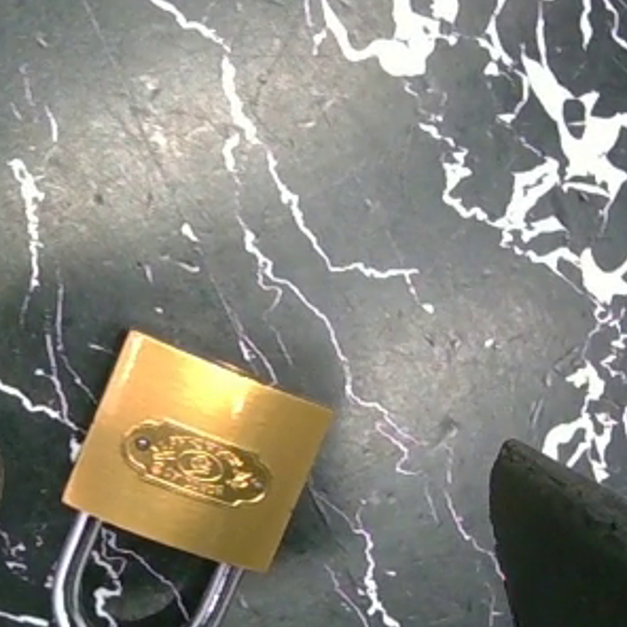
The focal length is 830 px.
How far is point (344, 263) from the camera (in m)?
0.191
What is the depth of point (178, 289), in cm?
18.5
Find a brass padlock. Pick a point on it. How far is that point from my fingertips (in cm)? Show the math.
Where the fingertips would meet: pixel (239, 454), depth: about 14.9 cm
Brass padlock: pixel (195, 458), depth: about 17.1 cm
Forward = object depth - fingertip depth = 17.1 - 14.9 = 2.2 cm
Right of the fingertips: about -0.9 cm
Down from the fingertips: about 0.4 cm
Distance = sqrt(forward^2 + right^2 + down^2) = sqrt(2.2^2 + (-0.9)^2 + 0.4^2) = 2.4 cm
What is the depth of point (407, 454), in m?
0.199
